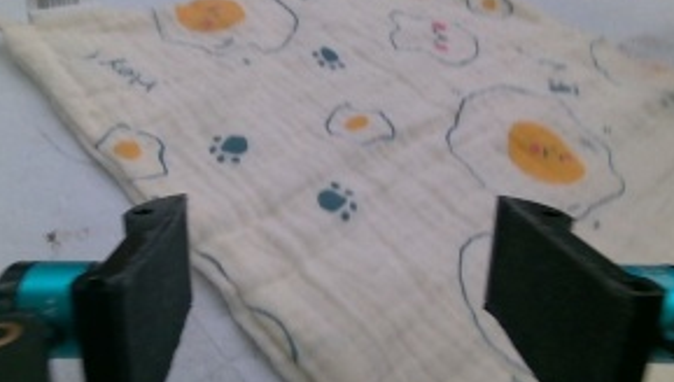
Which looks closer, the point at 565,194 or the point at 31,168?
the point at 31,168

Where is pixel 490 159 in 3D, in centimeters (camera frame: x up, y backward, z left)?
(1.3, -22.2, -6.5)

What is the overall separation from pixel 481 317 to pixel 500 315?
0.209 ft

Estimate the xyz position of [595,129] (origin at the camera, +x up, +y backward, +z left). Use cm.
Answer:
(2.9, -25.6, -12.4)

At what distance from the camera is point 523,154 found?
228 millimetres

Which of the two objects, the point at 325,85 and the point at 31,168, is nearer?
the point at 31,168

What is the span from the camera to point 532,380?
5.88 inches

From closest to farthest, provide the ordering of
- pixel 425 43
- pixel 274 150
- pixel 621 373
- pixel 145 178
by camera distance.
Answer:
pixel 621 373, pixel 145 178, pixel 274 150, pixel 425 43

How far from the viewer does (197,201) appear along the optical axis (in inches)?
6.75

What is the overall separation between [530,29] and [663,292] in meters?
0.288

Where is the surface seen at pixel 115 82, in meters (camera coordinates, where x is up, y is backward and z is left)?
(0.046, -0.209, 0.094)

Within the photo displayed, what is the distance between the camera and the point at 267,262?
160 mm

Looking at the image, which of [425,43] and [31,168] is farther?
[425,43]

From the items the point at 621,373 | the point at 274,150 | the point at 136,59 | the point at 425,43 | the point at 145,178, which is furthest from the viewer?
the point at 425,43

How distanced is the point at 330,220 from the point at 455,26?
0.184 meters

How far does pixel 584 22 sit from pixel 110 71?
0.299 meters

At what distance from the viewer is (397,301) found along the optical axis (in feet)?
0.522

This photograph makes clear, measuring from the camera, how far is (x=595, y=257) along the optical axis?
0.081m

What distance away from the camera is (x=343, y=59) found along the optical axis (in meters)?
0.257

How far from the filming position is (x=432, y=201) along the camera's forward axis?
0.195 metres

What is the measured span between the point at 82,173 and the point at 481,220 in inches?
5.71

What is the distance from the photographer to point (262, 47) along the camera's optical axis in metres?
0.251

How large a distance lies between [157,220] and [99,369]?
28 mm
